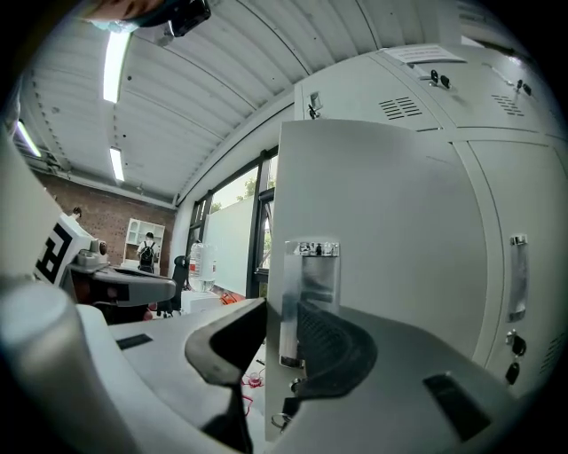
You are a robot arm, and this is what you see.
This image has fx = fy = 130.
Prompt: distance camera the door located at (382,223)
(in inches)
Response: 3.9 inches

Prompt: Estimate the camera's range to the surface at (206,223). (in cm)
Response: 243.0 centimeters

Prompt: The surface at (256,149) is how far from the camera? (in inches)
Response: 61.9 inches

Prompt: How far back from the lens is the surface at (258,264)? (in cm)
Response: 129.8 centimeters

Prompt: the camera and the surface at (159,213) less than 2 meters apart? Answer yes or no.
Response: no

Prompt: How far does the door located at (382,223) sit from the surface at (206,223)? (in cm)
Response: 283.5 centimeters

